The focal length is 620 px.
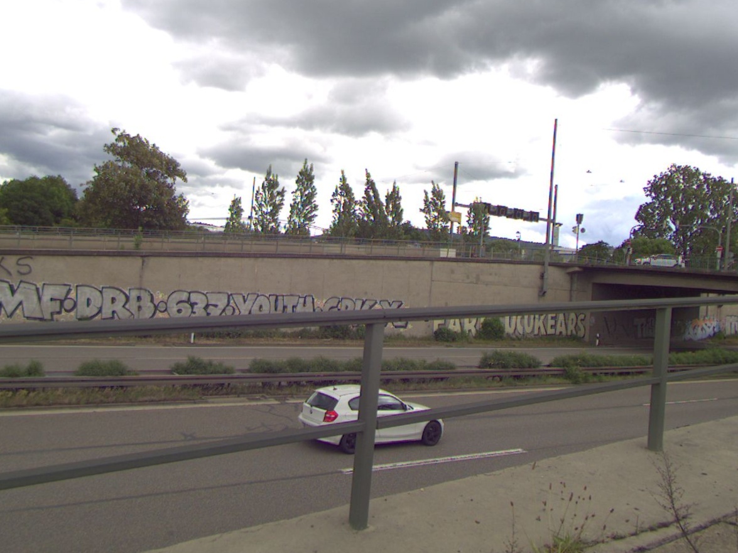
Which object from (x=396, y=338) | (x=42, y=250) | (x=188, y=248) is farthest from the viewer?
(x=396, y=338)

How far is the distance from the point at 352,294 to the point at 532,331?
766 inches

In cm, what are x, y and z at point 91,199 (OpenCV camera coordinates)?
(-1983, -527, 4196)

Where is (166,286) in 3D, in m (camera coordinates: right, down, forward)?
(-11.43, 0.56, 33.95)

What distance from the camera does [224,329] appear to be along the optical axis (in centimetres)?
3619

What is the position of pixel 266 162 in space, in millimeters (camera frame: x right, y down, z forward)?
(-9763, -10456, 57857)

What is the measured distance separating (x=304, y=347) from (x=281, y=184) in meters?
27.1

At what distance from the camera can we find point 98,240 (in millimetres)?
37450

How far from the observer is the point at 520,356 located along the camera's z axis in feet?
97.6

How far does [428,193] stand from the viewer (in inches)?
2504

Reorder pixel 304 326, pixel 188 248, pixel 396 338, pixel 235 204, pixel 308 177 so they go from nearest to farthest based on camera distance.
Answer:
pixel 188 248 < pixel 304 326 < pixel 396 338 < pixel 235 204 < pixel 308 177

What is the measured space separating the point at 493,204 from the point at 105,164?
4866 cm

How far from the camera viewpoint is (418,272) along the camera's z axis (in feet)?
152

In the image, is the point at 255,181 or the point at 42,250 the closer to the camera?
the point at 42,250

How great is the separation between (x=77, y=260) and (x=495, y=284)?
32844 millimetres

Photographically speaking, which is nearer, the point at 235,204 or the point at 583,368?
the point at 583,368

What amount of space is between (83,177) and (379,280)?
2129 cm

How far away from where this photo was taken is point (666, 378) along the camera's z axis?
34.5 m

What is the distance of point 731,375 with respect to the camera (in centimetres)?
3840

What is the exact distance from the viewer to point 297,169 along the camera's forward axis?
51855 millimetres

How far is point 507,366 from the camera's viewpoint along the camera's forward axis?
29.5 metres

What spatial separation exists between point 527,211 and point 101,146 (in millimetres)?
55966

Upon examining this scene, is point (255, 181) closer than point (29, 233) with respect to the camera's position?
No
